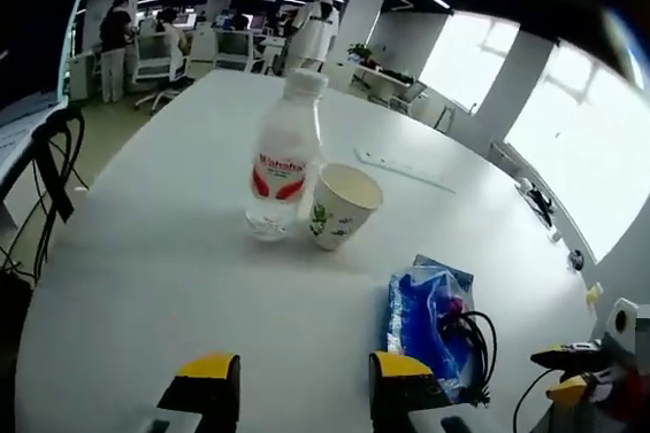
Can you tell how far the flat white strip located at (404, 171) is from the camera (millimeters)? Answer in JSON. -> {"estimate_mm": 485}
Could a parallel gripper set to 90 mm close around the paper cup located at (341, 205)? Answer in JSON. -> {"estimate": true}
Find the depth of the paper cup located at (341, 205). (Unit: millimeters) Answer in JSON. -> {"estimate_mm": 221}
what depth is the blue plastic bag located at (428, 317) at
(Unit: millimeters) Answer in JSON. -> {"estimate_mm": 217}
What depth does the camera see the white table located at (183, 275) at (millimeters)? Answer in JSON. -> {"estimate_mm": 212}
The paper cup located at (341, 205), length end to end (millimeters)? Answer in JSON. -> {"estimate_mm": 87}
